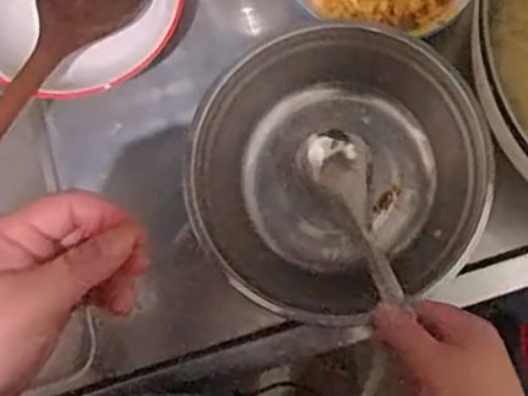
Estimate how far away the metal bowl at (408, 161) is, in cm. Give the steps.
Endpoints: (183, 181), (495, 181)
Physical span: about 25.0 cm
Span in pixels = 495 - 183 = 312 px
Focal length: about 710 px
Depth = focal length * physical span / span in pixels = 710 * 25.0 / 312 = 56.9 cm
